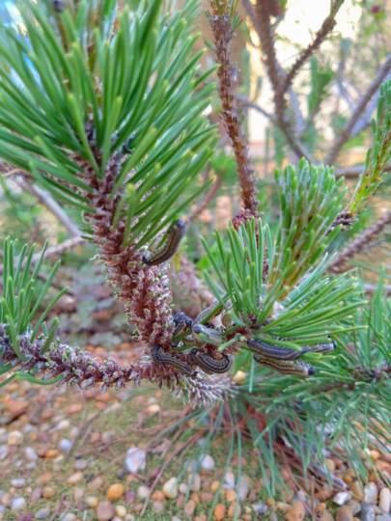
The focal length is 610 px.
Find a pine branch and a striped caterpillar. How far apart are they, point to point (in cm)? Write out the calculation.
Pine branch: pixel (232, 112), depth ≈ 24.5 cm
Striped caterpillar: pixel (284, 351), depth ≈ 18.8 cm
Difference across the image ≈ 8.9 cm
Depth difference = 24.5 − 18.8 = 5.7 cm
Straight-line distance = √(difference across the image² + depth difference²) = √(8.9² + 5.7²) = 10.6 cm
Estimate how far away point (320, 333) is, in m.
0.189
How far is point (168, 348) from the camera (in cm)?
22.2
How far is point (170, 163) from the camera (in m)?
0.176
